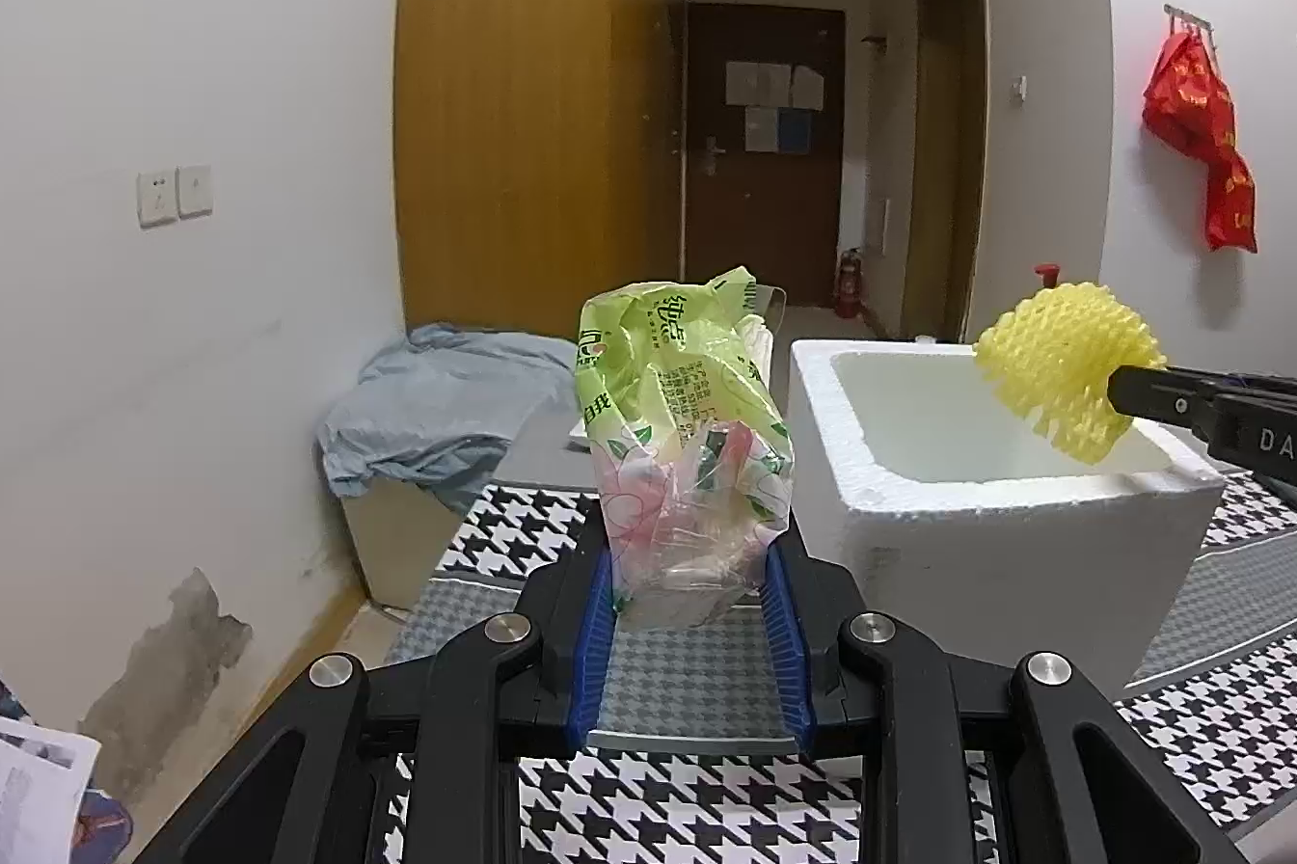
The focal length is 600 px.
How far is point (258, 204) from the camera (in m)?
0.885
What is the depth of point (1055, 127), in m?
1.415
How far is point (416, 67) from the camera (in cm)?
129.1
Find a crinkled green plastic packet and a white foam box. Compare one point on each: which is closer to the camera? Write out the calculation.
Crinkled green plastic packet: pixel (685, 428), depth ≈ 11.3 cm
White foam box: pixel (1012, 550), depth ≈ 17.0 cm
Compare the depths: 11.3 < 17.0
Closer to the camera: crinkled green plastic packet
